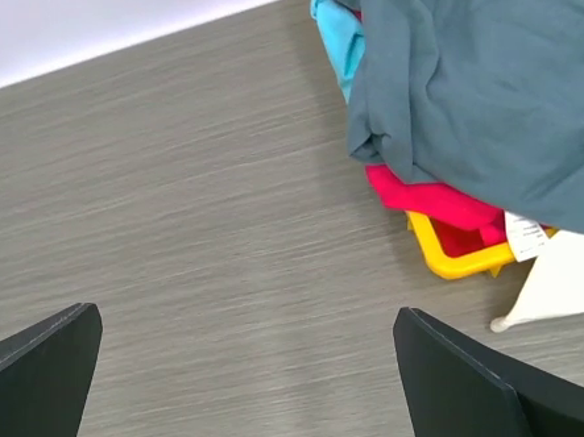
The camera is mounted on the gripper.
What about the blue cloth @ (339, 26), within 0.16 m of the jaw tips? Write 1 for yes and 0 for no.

0

